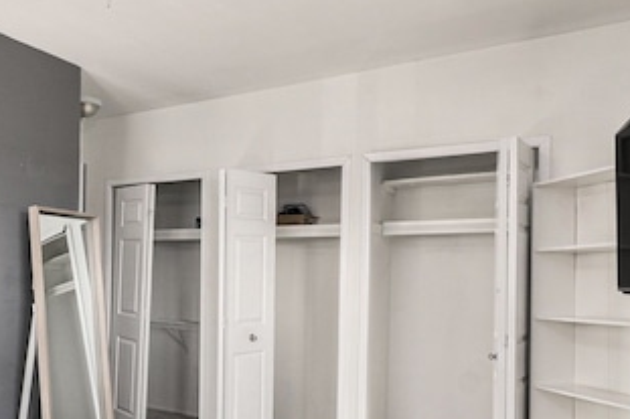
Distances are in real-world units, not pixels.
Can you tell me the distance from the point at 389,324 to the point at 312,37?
2025mm

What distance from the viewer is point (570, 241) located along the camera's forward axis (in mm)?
3439

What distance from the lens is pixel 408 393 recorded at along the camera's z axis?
435cm

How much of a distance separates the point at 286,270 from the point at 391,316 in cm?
92

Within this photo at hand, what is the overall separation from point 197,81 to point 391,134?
137 centimetres

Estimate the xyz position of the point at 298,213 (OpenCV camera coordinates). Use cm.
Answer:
(-14, 4, 468)

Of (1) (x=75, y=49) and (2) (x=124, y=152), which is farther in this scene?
(2) (x=124, y=152)

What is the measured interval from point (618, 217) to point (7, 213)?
117 inches

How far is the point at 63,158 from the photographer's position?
3682 millimetres

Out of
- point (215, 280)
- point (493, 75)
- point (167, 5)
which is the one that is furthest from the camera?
point (215, 280)

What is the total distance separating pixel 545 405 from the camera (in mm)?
3299

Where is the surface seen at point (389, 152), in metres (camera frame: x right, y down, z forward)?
(0.43, -0.33, 4.02)

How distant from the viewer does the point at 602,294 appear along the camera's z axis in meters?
3.38

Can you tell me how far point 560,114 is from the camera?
371cm

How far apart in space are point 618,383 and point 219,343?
86.4 inches

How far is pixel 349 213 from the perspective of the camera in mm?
4053

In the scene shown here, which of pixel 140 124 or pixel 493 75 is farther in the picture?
pixel 140 124

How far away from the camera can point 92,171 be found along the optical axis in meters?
5.17

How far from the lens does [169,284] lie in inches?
211

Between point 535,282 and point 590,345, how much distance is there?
1.37ft

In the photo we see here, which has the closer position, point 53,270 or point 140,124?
point 53,270

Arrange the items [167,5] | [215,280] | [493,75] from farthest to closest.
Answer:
1. [215,280]
2. [493,75]
3. [167,5]

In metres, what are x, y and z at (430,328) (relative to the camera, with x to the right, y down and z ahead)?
(0.77, 0.84, 4.34)
